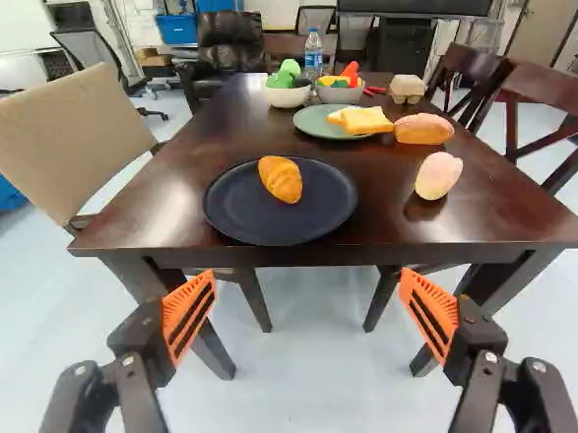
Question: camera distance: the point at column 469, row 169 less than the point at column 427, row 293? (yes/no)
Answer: no

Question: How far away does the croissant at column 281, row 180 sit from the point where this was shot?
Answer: approximately 37.5 cm

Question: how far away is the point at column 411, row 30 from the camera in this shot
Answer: approximately 283.1 cm

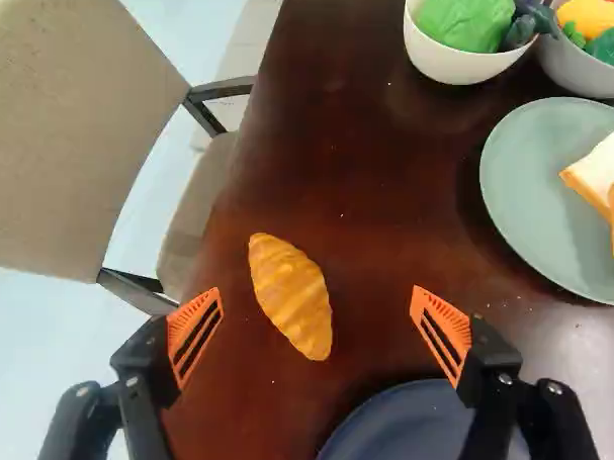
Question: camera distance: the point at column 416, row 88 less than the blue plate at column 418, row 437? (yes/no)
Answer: no

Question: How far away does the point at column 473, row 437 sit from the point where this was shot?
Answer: approximately 7.8 cm

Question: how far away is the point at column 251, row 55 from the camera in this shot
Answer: approximately 142.2 cm

